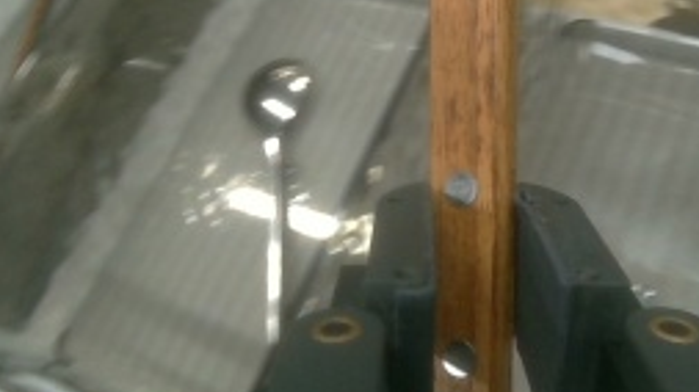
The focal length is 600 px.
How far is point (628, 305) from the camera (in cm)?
7.0
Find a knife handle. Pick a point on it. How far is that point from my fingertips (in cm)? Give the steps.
Where the fingertips would meet: at (466, 226), depth ≈ 11.2 cm
Knife handle: at (471, 122), depth ≈ 8.6 cm
Forward = object depth − fingertip depth = 8.6 − 11.2 = -2.6 cm
Right of the fingertips ≈ -0.1 cm
Down from the fingertips ≈ -1.6 cm
Straight-line distance = √(forward² + right² + down²) = √((-2.6)² + (-0.1)² + (-1.6)²) = 3.1 cm
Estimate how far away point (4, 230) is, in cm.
27.8
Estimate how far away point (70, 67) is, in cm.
28.8
